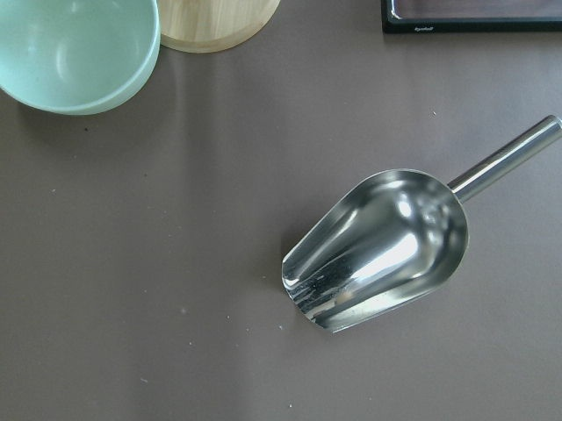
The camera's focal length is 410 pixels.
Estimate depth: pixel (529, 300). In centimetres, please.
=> 33.9 centimetres.
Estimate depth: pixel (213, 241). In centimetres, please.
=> 34.0 centimetres.
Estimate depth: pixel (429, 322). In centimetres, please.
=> 33.6 centimetres.
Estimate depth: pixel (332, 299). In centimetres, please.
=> 32.2 centimetres.
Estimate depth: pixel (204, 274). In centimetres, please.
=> 33.8 centimetres.
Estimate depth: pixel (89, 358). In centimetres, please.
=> 33.1 centimetres.
